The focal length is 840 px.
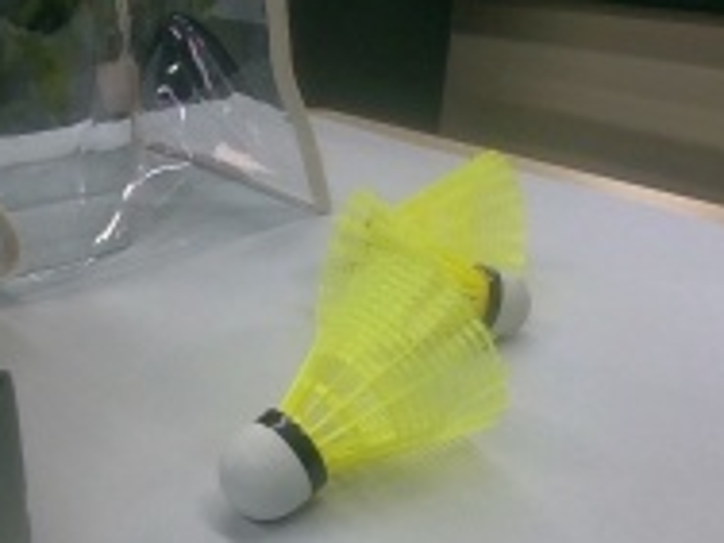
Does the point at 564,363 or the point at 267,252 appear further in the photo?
the point at 267,252

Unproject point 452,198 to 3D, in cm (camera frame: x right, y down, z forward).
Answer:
(3.9, -3.1, 37.1)

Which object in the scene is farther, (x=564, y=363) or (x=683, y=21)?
(x=683, y=21)

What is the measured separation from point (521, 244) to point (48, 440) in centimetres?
22.1

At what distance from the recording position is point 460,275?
319 mm

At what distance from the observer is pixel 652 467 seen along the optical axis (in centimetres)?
25.5

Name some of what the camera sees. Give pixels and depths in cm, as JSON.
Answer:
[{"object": "bag", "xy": [48, 98], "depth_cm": 34.7}]

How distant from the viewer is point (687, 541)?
0.223 m

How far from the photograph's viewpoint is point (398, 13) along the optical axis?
4.094ft

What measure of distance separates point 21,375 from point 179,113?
168mm

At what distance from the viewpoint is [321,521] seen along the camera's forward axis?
0.741ft

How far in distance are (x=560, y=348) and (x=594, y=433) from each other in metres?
0.059

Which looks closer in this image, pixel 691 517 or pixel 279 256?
pixel 691 517

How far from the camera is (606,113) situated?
1.740 m

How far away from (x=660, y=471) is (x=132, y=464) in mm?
161

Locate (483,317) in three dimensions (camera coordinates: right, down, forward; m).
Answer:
(0.045, 0.018, 0.317)

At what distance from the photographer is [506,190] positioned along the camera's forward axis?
373mm

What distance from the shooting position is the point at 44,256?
1.294 feet
